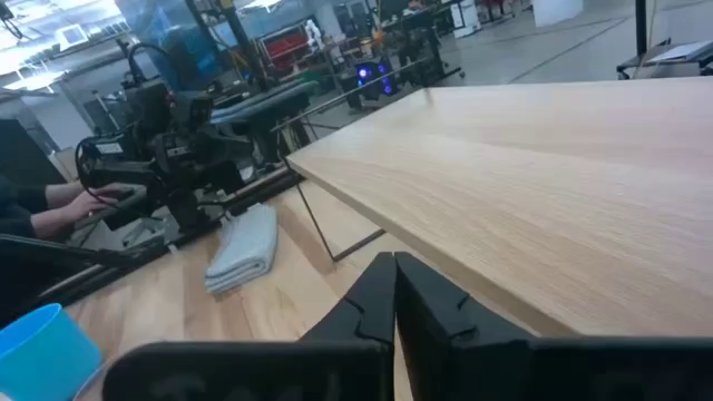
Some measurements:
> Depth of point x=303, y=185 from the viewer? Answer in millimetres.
768
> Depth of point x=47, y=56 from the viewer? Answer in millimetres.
4051
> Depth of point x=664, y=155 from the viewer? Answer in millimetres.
154
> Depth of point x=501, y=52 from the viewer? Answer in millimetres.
4911
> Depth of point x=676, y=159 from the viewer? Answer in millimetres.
148
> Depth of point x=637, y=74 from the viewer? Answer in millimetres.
2766
